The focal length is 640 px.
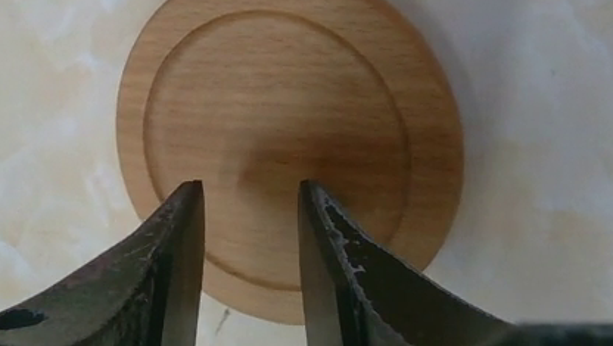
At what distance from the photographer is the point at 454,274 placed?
0.15m

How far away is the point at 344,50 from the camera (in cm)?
14.1

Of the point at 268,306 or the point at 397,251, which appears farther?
the point at 268,306

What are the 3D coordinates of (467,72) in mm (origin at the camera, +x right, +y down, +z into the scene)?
(35, -22, 138)

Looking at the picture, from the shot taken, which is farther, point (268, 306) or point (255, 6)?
point (268, 306)

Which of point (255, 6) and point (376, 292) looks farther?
point (255, 6)

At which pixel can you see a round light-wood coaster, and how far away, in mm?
[292, 87], 148 mm

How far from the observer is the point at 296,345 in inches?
6.92

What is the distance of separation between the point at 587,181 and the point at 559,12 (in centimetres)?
3.6

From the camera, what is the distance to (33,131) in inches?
7.42

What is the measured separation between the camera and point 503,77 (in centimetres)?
13.6

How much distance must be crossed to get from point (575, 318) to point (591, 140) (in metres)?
0.04

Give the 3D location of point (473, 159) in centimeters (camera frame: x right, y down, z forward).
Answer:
(3.7, -0.3, 14.3)

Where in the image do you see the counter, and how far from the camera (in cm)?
[601, 43], 12.7 cm

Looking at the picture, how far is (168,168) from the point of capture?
16.9 centimetres

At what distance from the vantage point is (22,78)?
184 mm

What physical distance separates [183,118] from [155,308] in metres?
0.09

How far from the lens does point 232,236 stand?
0.554 ft
